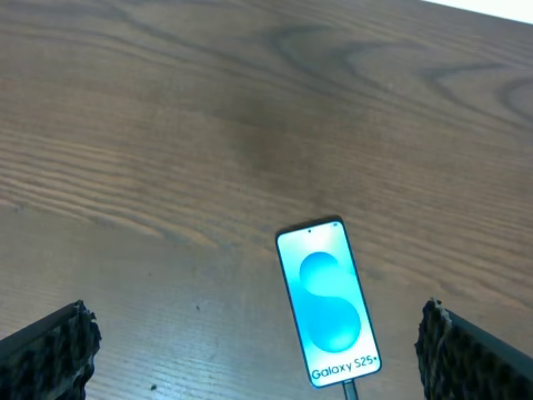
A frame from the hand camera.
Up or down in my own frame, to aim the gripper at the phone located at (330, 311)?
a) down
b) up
a)

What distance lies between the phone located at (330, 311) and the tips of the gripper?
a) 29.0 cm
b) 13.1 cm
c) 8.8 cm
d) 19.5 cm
a)

